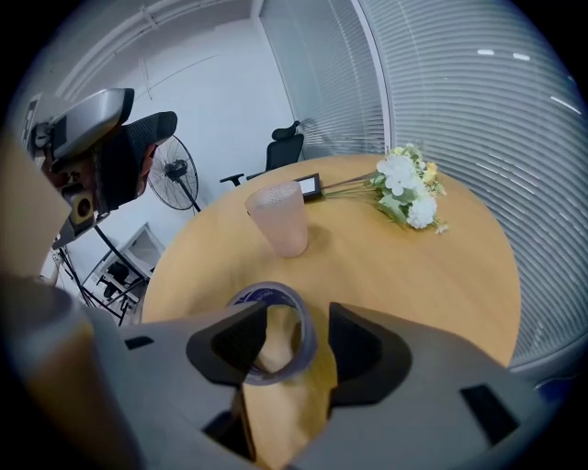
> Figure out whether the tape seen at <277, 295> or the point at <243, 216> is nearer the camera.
The tape seen at <277, 295>
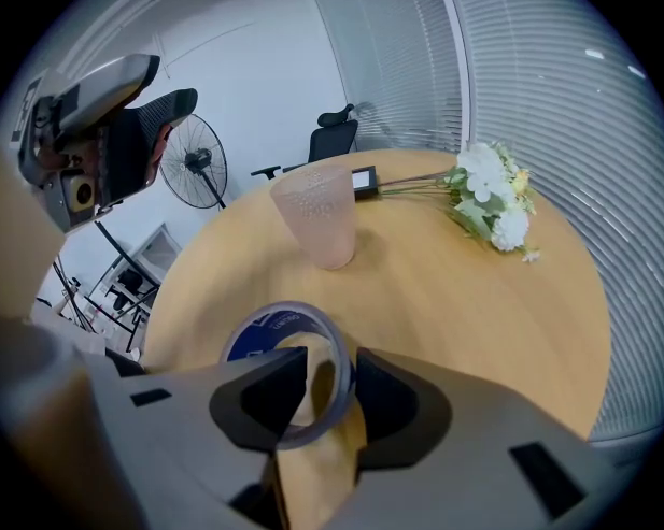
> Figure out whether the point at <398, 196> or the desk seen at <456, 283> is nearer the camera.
The desk seen at <456, 283>
